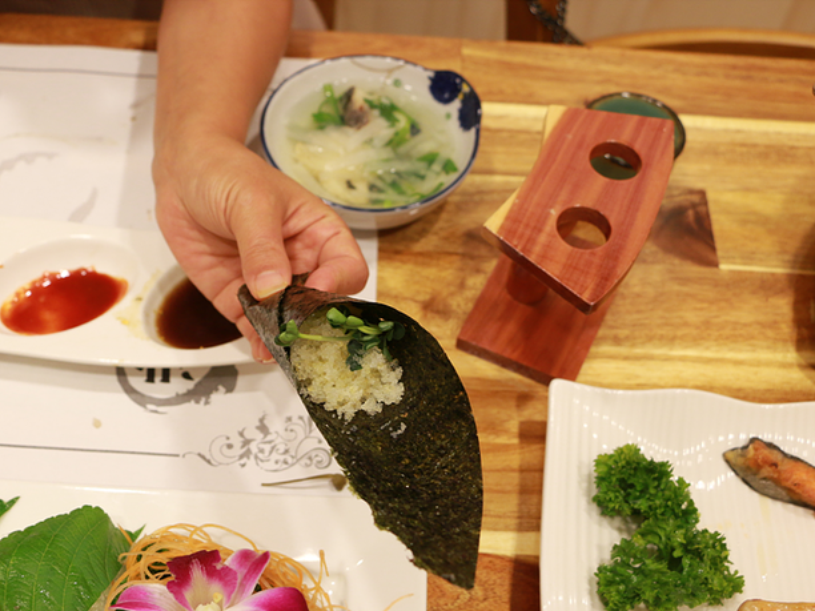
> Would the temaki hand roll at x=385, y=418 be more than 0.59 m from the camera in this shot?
Nope.
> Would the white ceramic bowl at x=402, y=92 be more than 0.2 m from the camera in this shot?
Yep.
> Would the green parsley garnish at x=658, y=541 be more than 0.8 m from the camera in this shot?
Nope.
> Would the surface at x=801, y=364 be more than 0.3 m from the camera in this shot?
Yep.
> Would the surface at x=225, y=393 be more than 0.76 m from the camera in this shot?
Nope.
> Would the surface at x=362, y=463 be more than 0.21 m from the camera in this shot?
Yep.
